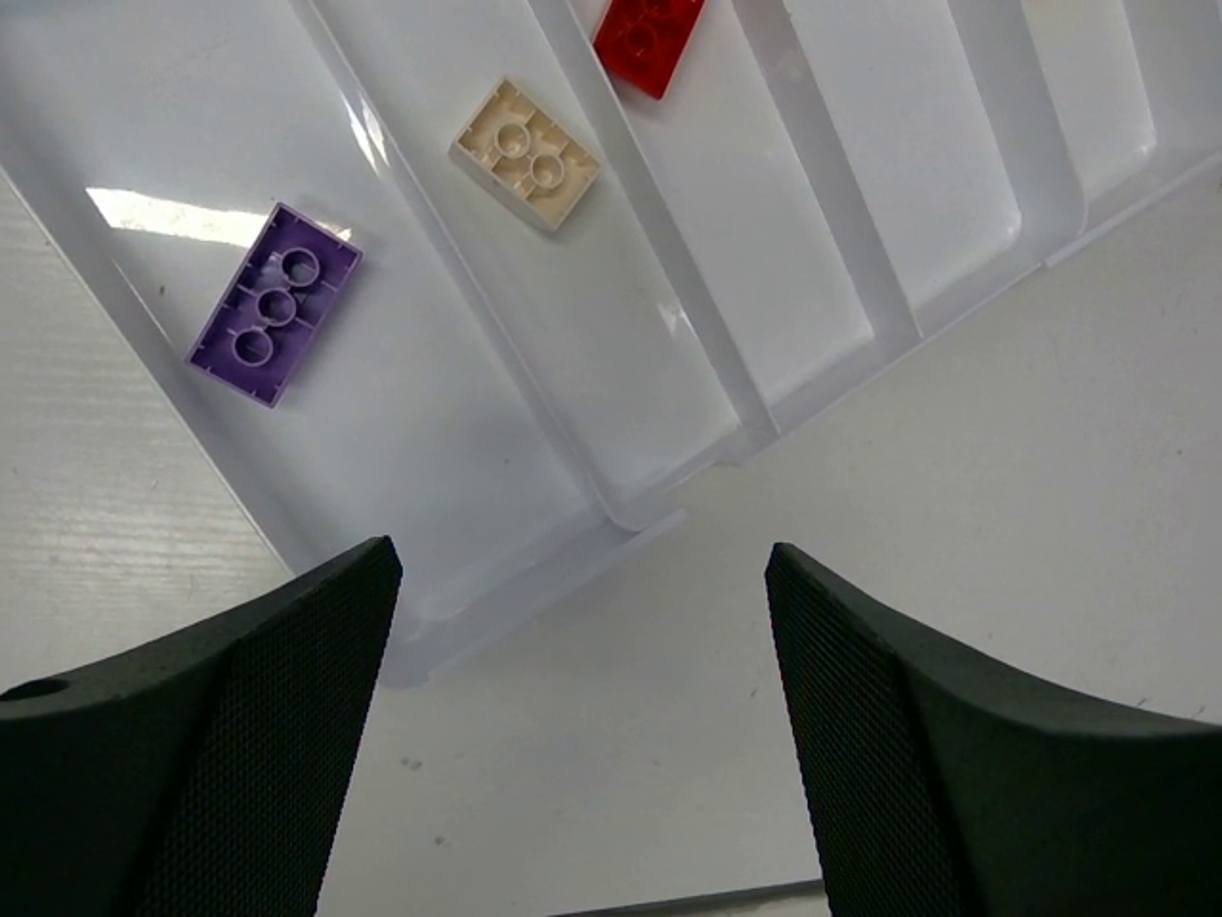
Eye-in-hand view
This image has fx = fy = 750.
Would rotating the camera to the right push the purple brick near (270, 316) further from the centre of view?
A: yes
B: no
A: yes
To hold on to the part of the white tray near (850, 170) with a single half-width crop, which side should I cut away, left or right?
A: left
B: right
A: left
